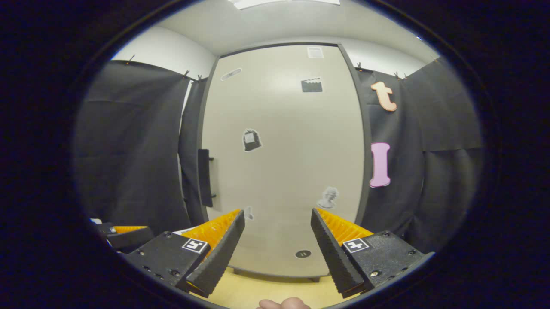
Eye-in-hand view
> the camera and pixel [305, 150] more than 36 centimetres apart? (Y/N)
N.
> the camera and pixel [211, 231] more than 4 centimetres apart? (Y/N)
Y.
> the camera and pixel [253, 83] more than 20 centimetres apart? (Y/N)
Y.
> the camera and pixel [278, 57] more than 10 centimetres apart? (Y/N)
Y.
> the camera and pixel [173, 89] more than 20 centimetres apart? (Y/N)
Y.
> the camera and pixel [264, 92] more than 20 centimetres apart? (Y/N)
Y.
